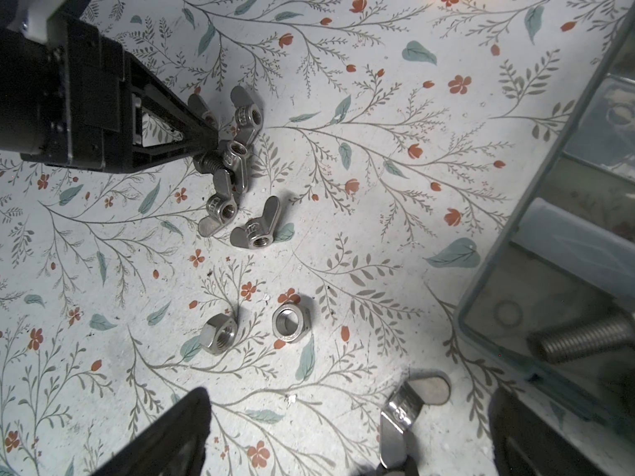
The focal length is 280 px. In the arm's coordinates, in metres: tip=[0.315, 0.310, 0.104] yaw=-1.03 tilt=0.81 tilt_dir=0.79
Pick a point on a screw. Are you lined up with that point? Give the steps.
Screw: at (211, 162)
Spot straight below the gripper: (382, 372)
Error right in the picture ~ -0.135 m
Error up in the picture ~ 0.151 m
Picture right, in the arm's axes = (cos(yaw), sin(yaw)) = (cos(-1.03), sin(-1.03)) = (0.515, -0.857)
Picture up, in the arm's axes = (-sin(yaw), cos(yaw)) = (0.857, 0.515)
Move = error right * picture right + error up * picture up = -0.135 * (0.515, -0.857) + 0.151 * (0.857, 0.515) = (0.060, 0.193) m
Target = tip + move = (0.315, 0.310) + (0.060, 0.193) = (0.375, 0.503) m
Length of the move = sqrt(0.060**2 + 0.193**2) = 0.202 m
Lined up (within 0.02 m)? 0.202 >= 0.02, so no
